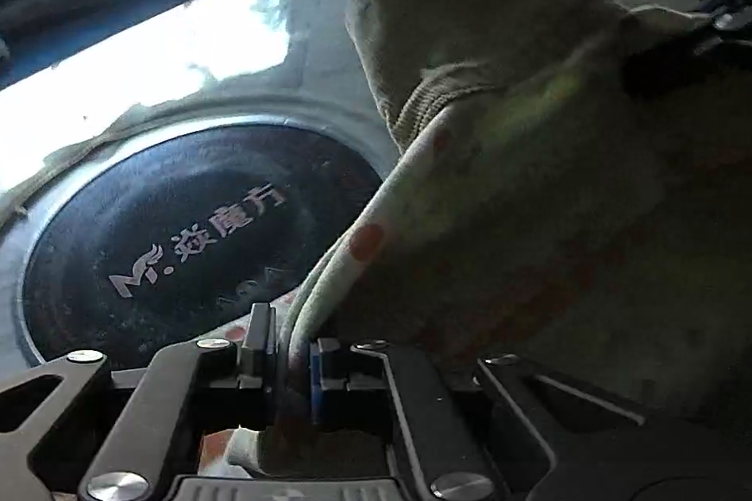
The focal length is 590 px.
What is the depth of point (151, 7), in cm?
165.7
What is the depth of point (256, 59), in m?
0.491
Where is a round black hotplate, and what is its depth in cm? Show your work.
Location: (205, 225)
Opposite edges: (21, 319), (353, 150)
Apparent span = √((353 − 21)² + (319 − 150)²) = 373 px
True span ≈ 22.4 cm
Distance from the camera = focal length × true span / apparent span = 590 × 22.4 / 373 = 35.4 cm
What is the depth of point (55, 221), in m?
0.367
